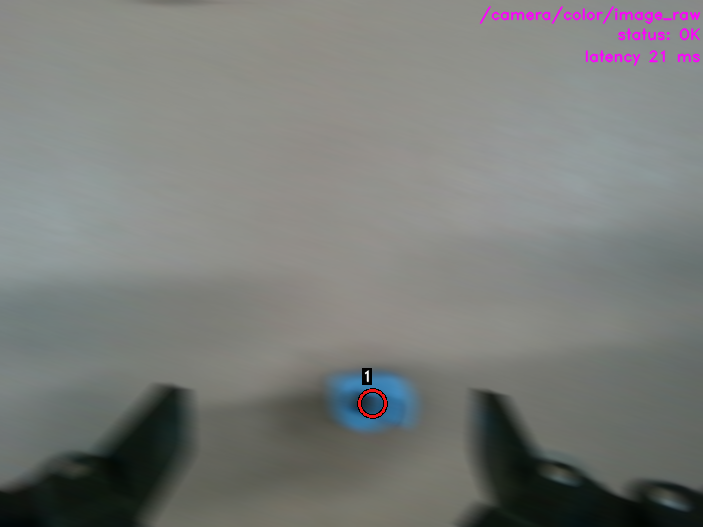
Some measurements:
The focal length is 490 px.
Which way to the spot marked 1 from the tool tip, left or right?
right

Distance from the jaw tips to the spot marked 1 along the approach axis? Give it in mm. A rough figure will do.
approx. 46 mm

